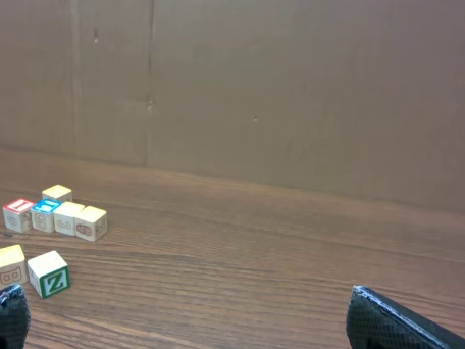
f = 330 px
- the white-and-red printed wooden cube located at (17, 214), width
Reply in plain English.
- roughly 3.4 cm
